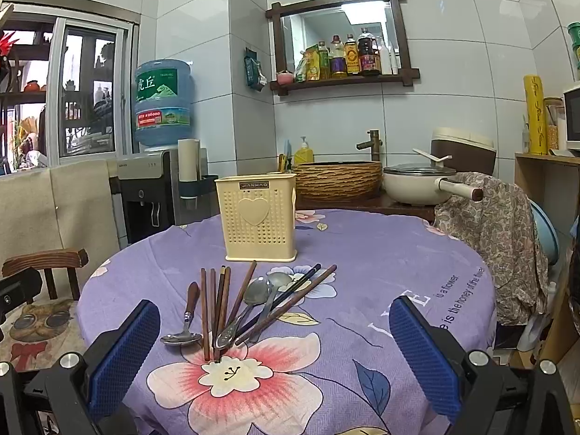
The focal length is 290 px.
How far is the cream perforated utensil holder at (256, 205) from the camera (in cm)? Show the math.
Real size: about 13.4 cm
Opposite edges: (221, 218), (294, 217)
Size in pixels = sqrt((294 - 221)^2 + (218 - 217)^2) = 73 px
Distance from the camera = focal length * real size / size in pixels = 290 * 13.4 / 73 = 53.2 cm
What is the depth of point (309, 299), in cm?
37.4
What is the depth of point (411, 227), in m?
0.62
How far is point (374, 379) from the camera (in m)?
0.21
